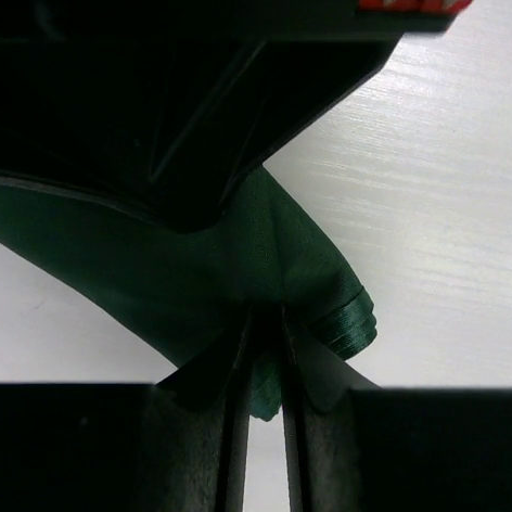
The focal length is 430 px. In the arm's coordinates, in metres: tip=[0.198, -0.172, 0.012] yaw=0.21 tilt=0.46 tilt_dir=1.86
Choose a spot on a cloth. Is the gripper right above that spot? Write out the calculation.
Cloth: at (171, 286)
Going straight down, the gripper lands at: (264, 307)
Gap right in the image ≈ -0.030 m
Gap up in the image ≈ 0.012 m
Image right, in the arm's axes = (cos(yaw), sin(yaw)) = (cos(0.21), sin(0.21)) = (0.978, 0.208)
Image up, in the arm's axes = (-sin(yaw), cos(yaw)) = (-0.208, 0.978)
Move = gap right * image right + gap up * image up = -0.030 * (0.978, 0.208) + 0.012 * (-0.208, 0.978) = (-0.032, 0.005) m
New position = tip + move = (0.198, -0.172) + (-0.032, 0.005) = (0.166, -0.167) m
Length of the move = sqrt((-0.032)^2 + 0.005^2) = 0.032 m
Lined up (within 0.02 m)? 0.032 >= 0.02, so no
